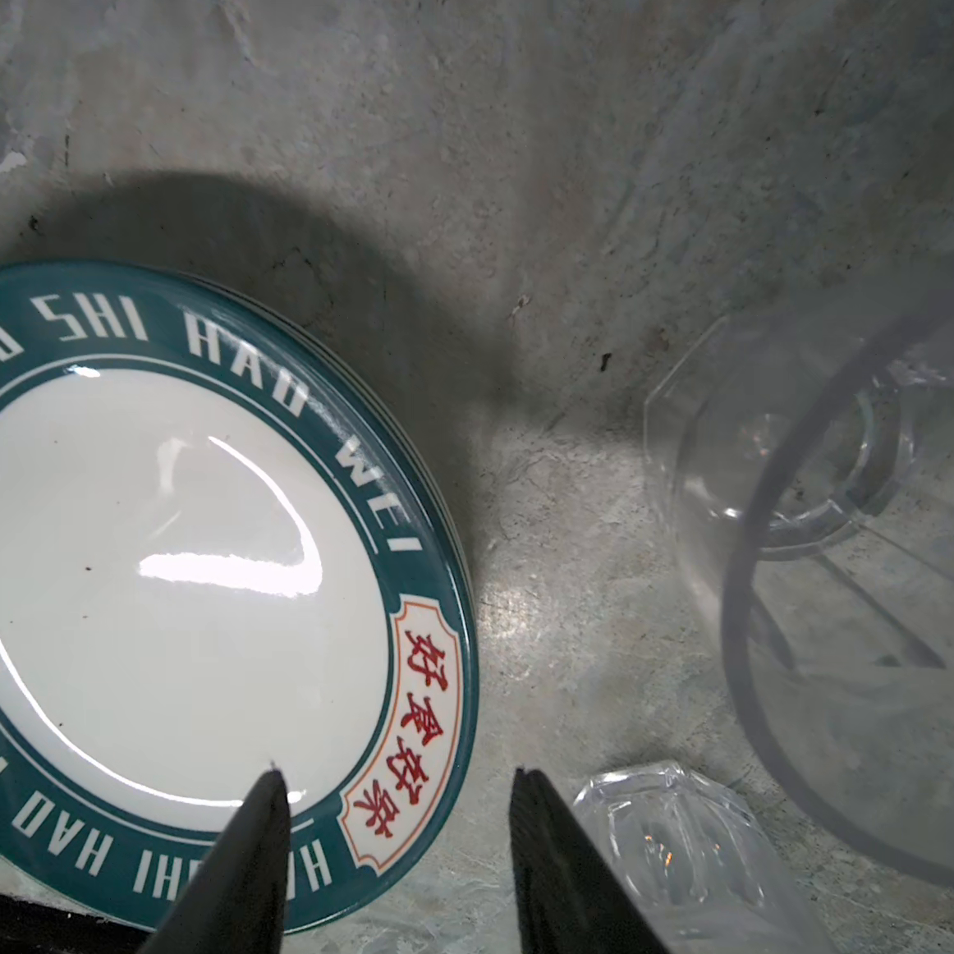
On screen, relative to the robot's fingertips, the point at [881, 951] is lower.
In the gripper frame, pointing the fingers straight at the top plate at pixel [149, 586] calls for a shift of 79 mm to the left and 20 mm down.
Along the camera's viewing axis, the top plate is 178 mm out.
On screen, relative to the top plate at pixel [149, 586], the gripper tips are lower.
